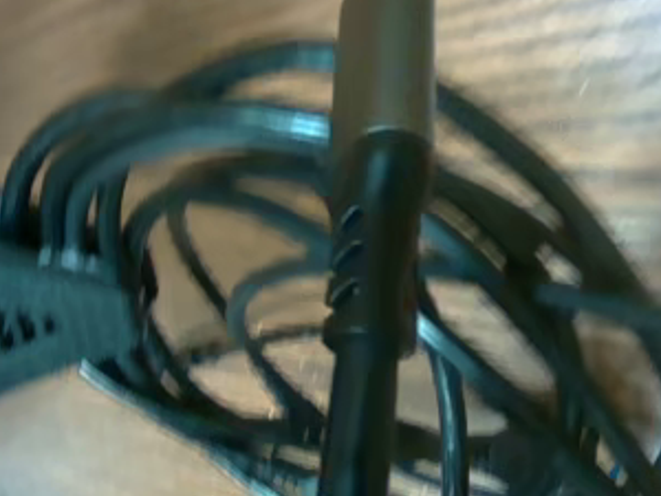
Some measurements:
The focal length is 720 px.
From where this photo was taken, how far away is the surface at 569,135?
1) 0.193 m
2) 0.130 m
1

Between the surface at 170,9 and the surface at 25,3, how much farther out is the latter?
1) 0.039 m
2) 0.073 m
1

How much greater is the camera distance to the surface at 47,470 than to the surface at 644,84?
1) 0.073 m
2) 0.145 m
2

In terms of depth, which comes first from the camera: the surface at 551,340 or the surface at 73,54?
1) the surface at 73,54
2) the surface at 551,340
2

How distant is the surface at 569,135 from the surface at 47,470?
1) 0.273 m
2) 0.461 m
1

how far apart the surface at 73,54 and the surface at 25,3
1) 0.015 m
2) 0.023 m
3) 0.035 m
3

